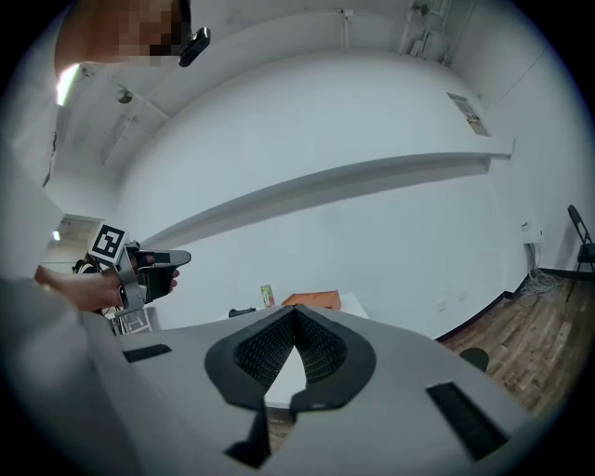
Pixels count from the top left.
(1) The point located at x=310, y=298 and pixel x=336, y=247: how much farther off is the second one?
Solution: ~26.2 cm
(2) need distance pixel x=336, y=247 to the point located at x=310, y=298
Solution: ~38.9 cm
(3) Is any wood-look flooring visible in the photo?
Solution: Yes, wood-look flooring is visible in the photo.
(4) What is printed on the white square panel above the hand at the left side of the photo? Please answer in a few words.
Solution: A black-and-white fiducial marker
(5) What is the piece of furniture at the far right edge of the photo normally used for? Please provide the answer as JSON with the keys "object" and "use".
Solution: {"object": "chair", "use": "sitting"}
